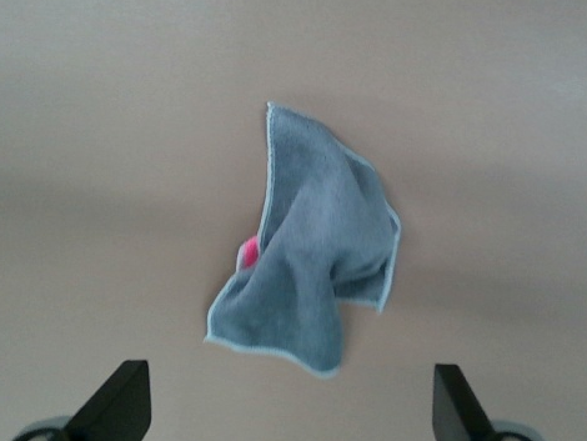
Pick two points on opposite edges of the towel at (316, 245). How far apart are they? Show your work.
Real size ≈ 11.7 cm
Edge pixels: (258, 229), (394, 267)
Size in pixels = √((394 - 258)² + (267 - 229)²) = 141 px
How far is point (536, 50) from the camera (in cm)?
36.4
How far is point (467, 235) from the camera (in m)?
0.401
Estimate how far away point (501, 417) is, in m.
0.443
